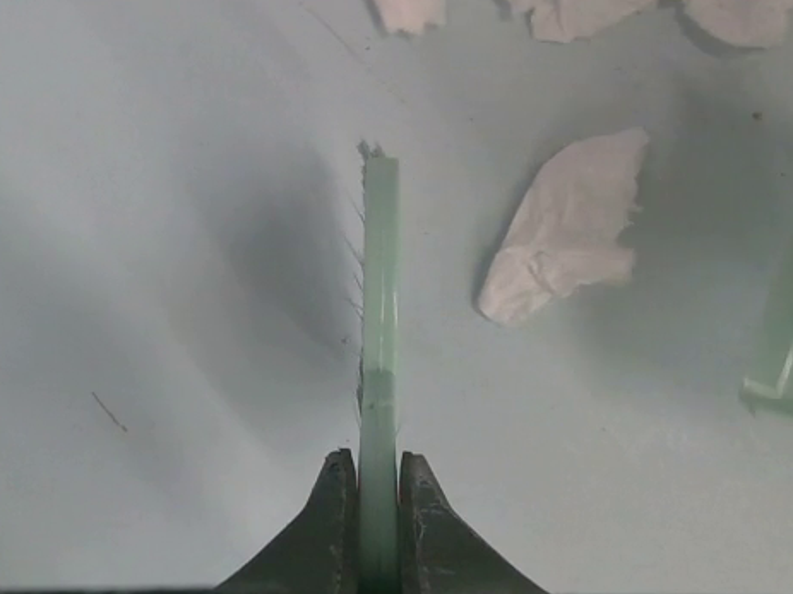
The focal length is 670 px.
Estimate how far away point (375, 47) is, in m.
0.300
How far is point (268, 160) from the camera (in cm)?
30.8
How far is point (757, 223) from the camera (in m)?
0.314
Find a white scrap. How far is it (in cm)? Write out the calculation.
Location: (559, 250)
Endpoints: (545, 303), (625, 131)
Apparent span = sqrt((625 - 545)^2 + (303 - 131)^2) = 190 px
Real span ≈ 8.7 cm
Depth = focal length * real span / apparent span = 670 * 8.7 / 190 = 30.7 cm
